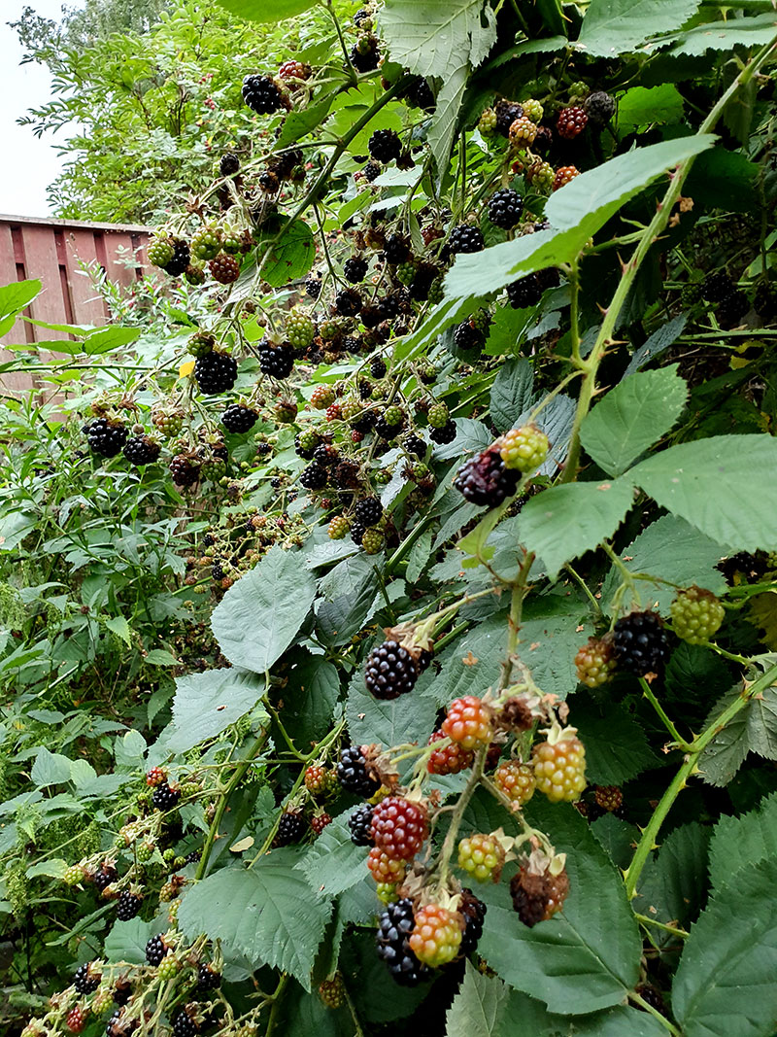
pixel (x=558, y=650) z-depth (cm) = 27.2
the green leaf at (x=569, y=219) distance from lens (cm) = 22.2
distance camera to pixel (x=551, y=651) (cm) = 27.2
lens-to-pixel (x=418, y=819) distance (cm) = 22.1
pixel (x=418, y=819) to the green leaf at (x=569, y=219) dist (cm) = 15.4
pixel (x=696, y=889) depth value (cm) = 29.7
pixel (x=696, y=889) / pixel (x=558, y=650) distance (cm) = 10.1
